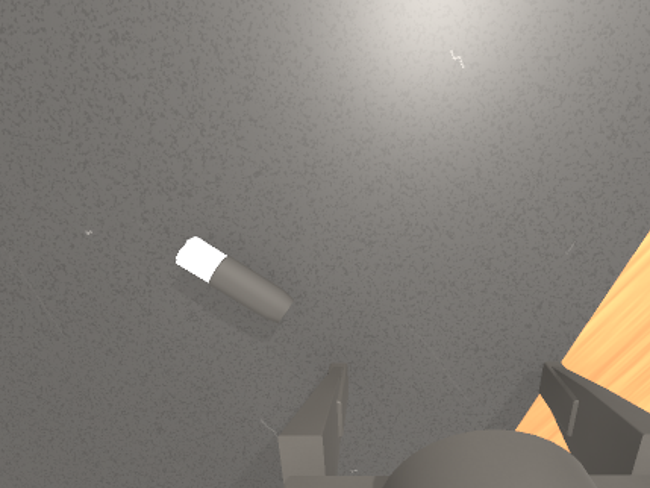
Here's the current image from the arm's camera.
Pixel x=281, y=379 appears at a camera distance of 0.175 meters.
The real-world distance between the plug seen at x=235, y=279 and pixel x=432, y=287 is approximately 0.082 meters.
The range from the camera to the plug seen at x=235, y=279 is 0.151 meters.
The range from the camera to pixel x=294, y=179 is 0.148 meters.
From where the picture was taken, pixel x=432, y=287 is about 0.149 meters away.
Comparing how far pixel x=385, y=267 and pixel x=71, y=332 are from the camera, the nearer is pixel x=385, y=267.
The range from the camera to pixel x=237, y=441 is 0.190 meters.
